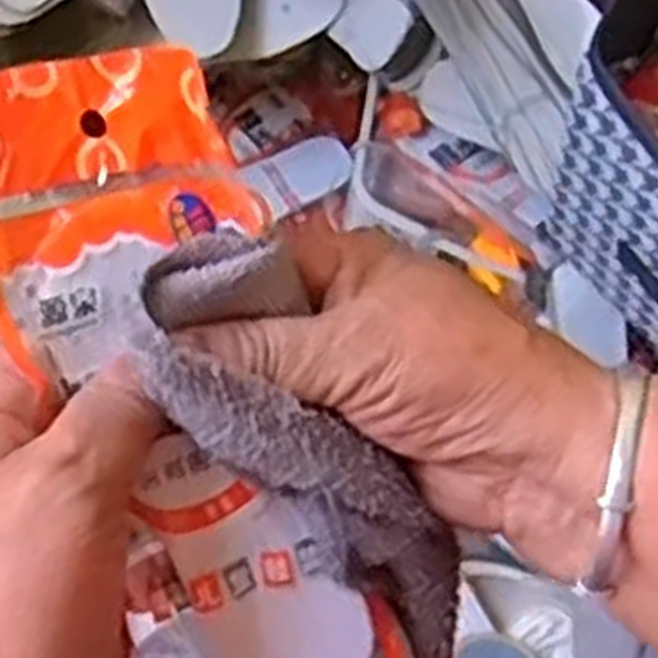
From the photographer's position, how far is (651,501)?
319mm

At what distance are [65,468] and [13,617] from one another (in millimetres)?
35

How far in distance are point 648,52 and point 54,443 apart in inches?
22.57

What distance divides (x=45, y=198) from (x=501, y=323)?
121mm

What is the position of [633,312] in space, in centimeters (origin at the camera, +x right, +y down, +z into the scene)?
(18.8, -1.0, 78.6)

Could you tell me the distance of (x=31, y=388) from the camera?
1.057ft

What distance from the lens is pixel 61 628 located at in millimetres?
290

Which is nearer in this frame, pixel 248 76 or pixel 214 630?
pixel 214 630

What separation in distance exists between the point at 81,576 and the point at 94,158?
0.106 metres

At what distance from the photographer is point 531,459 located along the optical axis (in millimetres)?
331

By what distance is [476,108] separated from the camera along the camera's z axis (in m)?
0.852

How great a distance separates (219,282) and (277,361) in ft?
0.081

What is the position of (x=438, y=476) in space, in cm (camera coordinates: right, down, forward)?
(3.0, 4.0, 34.8)

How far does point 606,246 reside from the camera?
0.754 m

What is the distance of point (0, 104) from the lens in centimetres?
31.7

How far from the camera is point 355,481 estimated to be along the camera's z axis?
336 millimetres

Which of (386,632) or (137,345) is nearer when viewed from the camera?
(137,345)

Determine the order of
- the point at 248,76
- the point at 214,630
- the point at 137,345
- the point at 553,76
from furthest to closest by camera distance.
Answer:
the point at 248,76 > the point at 553,76 > the point at 214,630 > the point at 137,345

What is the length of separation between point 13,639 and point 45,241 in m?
0.099

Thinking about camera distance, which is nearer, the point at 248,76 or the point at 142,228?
the point at 142,228

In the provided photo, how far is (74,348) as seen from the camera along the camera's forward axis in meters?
0.332

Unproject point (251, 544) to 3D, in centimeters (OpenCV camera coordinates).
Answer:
(-2.1, 5.9, 35.1)

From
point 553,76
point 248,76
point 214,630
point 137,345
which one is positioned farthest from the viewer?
point 248,76
